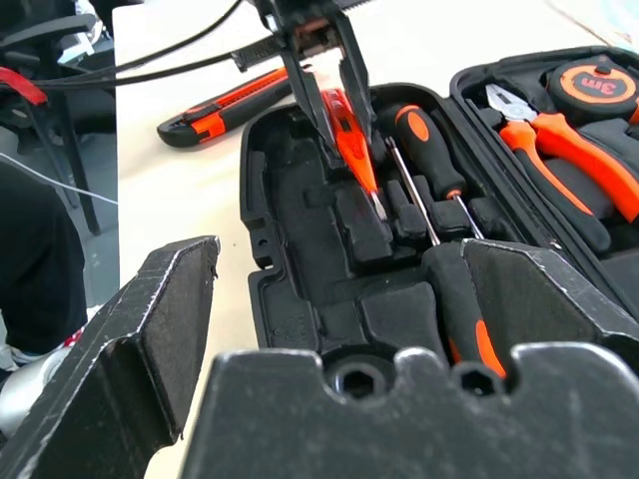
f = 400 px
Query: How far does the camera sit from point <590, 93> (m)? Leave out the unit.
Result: 0.259
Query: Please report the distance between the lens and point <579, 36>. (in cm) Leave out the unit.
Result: 35.7
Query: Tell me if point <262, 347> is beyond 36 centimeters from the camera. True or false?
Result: false
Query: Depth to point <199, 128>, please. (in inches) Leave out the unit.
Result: 12.0
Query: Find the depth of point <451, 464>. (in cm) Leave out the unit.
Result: 3.9
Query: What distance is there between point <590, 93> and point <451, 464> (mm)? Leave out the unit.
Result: 302
